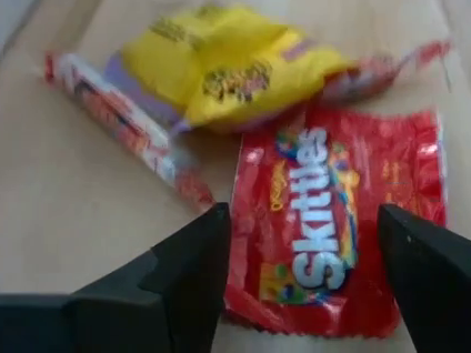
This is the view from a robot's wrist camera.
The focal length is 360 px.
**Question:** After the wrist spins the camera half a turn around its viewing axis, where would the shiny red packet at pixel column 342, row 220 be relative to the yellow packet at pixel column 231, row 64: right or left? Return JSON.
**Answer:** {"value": "left"}

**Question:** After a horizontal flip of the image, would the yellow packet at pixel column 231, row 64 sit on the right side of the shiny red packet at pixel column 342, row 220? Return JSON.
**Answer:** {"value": "yes"}

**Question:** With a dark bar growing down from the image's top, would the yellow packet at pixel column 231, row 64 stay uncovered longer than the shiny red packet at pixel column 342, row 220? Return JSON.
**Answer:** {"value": "no"}

